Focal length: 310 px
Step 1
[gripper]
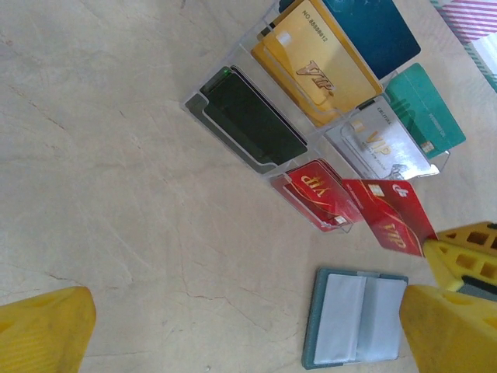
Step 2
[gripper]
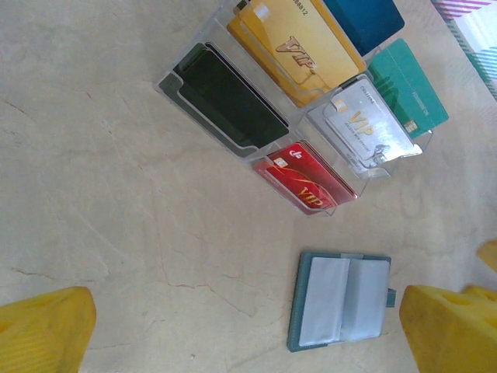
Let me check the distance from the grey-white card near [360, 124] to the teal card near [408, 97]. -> Approx. 4.3 cm.
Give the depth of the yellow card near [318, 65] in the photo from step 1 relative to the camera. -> Approx. 21.9 cm.
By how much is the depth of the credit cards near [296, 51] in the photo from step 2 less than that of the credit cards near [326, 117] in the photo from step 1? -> 3.5 cm.
